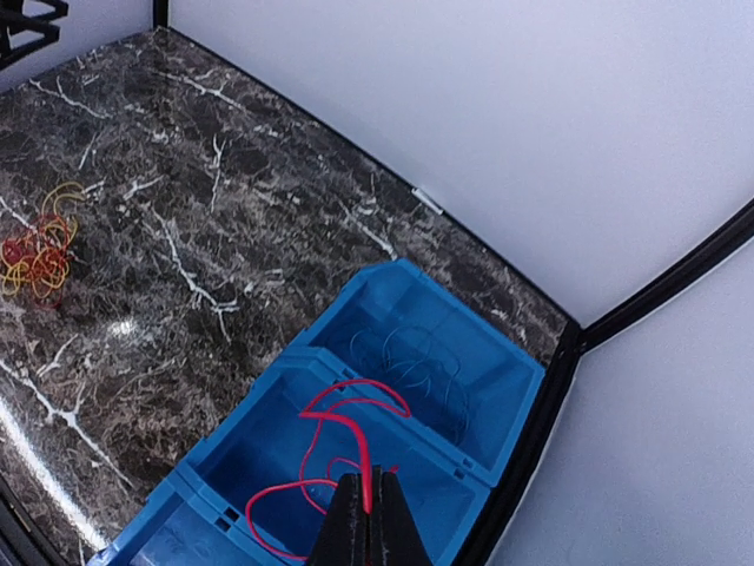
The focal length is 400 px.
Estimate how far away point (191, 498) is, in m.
0.254
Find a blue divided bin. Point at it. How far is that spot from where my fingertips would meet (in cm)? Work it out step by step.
Where the fingertips would meet: at (367, 489), depth ≈ 9.4 cm
Blue divided bin: at (404, 335), depth ≈ 49.3 cm
Forward = object depth - fingertip depth = 49.3 - 9.4 = 39.9 cm
Right of the fingertips ≈ 4.7 cm
Down from the fingertips ≈ 1.1 cm
Total distance = √(forward² + right² + down²) = √(39.9² + 4.7² + 1.1²) = 40.2 cm
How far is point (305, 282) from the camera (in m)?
0.512
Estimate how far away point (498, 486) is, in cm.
47.5
